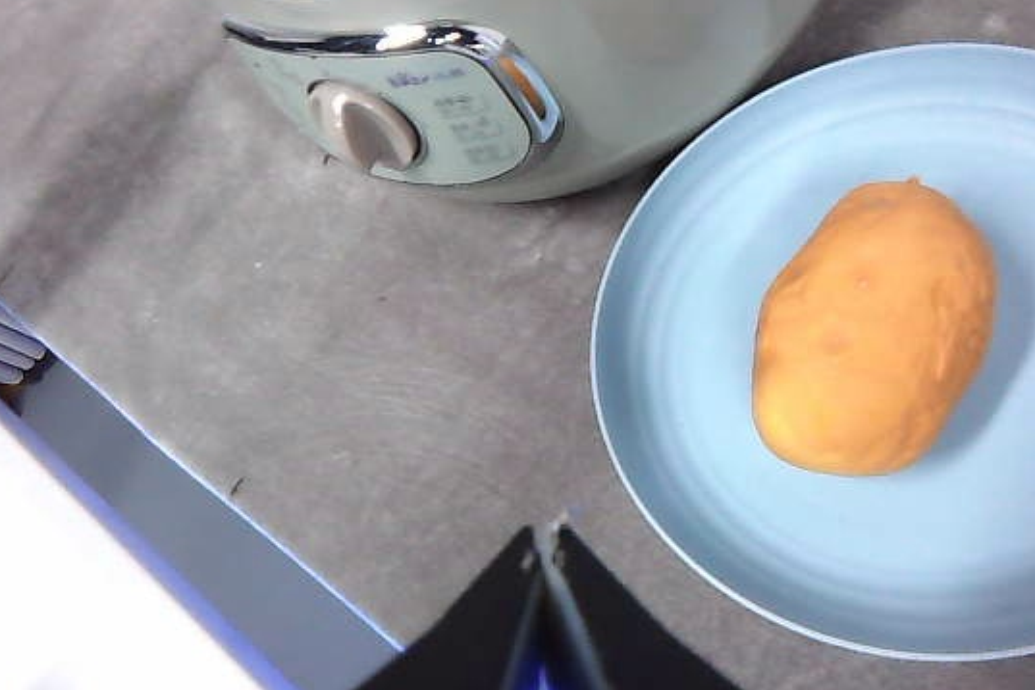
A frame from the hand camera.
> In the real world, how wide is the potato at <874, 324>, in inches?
2.3 inches
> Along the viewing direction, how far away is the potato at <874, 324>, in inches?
9.3 inches
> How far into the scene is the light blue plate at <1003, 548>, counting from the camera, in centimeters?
25.4 centimeters
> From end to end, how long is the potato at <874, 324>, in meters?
0.087 meters
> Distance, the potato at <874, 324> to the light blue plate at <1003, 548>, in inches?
3.1 inches
